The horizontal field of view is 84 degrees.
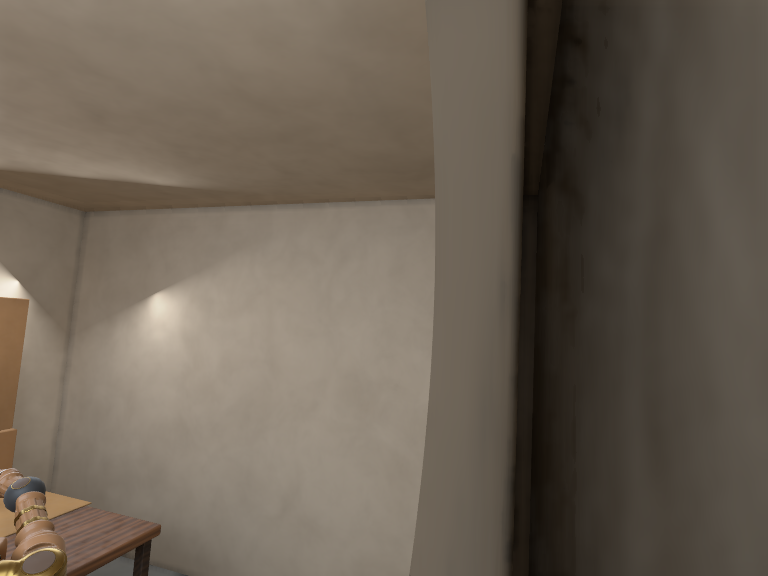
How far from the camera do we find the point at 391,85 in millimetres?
1434

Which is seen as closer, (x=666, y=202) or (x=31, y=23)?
(x=666, y=202)

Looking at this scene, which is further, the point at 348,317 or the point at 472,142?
the point at 348,317

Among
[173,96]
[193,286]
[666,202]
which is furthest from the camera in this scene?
[193,286]

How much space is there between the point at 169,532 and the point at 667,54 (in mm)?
3665

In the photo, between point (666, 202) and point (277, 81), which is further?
point (277, 81)

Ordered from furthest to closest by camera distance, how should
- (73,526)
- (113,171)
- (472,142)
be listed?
(113,171)
(73,526)
(472,142)

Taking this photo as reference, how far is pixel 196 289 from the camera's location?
3106 mm

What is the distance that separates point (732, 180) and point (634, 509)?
0.749 feet

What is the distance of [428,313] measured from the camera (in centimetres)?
256.9

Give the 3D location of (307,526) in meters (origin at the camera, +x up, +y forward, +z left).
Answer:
(-1.487, 2.658, 0.477)

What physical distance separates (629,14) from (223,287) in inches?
118.84

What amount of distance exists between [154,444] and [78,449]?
0.738m

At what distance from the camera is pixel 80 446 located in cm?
328.1

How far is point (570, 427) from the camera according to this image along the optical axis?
64.4 cm

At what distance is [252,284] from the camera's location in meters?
2.966

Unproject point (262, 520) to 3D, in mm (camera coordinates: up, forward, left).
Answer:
(-1502, 2755, 785)

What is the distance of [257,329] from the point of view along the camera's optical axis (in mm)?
2916

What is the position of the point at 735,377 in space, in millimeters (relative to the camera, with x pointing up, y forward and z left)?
(-33, 158, -130)

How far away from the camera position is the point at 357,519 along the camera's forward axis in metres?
2.567

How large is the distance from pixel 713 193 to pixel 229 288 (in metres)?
3.097

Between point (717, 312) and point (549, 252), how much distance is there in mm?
1146

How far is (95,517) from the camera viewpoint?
2064 mm
